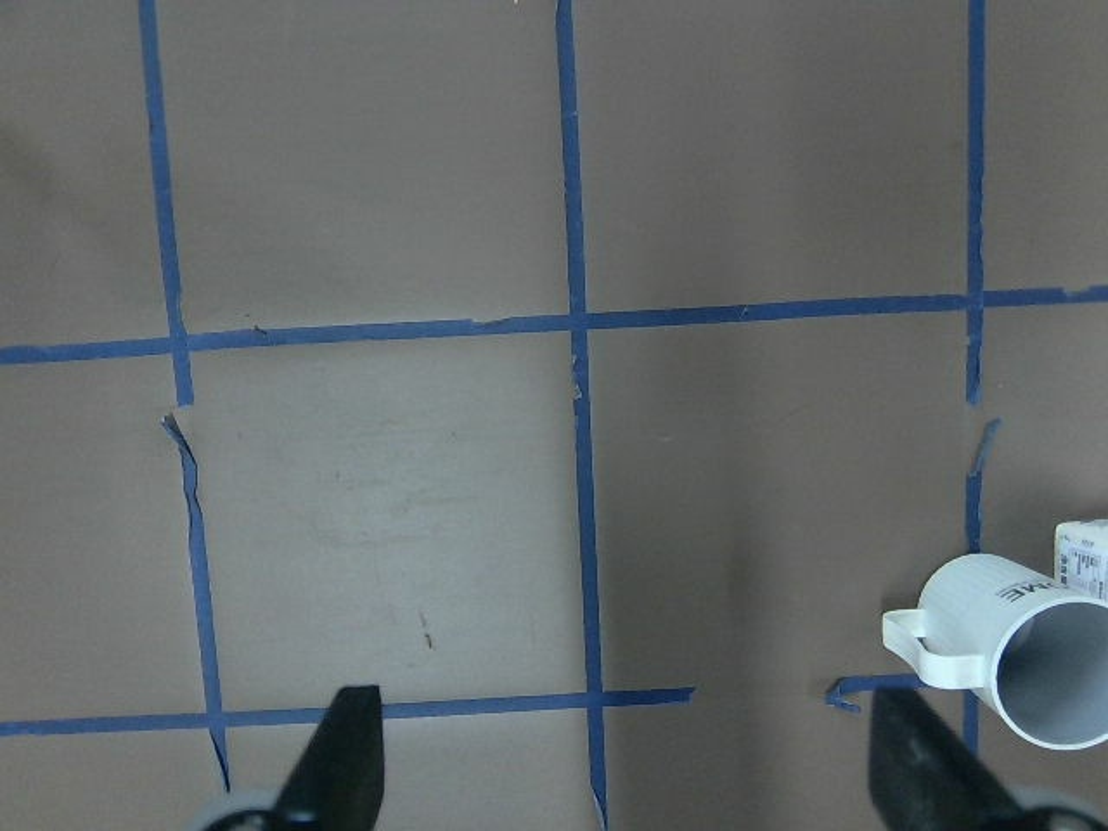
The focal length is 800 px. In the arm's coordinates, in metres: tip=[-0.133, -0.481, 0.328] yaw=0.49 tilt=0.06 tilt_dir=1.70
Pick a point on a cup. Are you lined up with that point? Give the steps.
Cup: pixel (994, 631)
Where the gripper would land: (573, 479)
Offset right in the picture ≈ 0.215 m
Offset up in the picture ≈ -0.073 m
Picture right, in the arm's axes = (cos(yaw), sin(yaw)) = (cos(0.49), sin(0.49)) = (0.882, 0.471)
Picture up, in the arm's axes = (-sin(yaw), cos(yaw)) = (-0.471, 0.882)
Move = offset right × picture right + offset up × picture up = 0.215 × (0.882, 0.471) + (-0.073) × (-0.471, 0.882) = (0.224, 0.037) m
New position = tip + move = (-0.133, -0.481) + (0.224, 0.037) = (0.091, -0.444) m
Length of the move = √(0.224² + 0.037²) = 0.227 m
Lined up (within 0.02 m)? 0.227 ≥ 0.02, so no
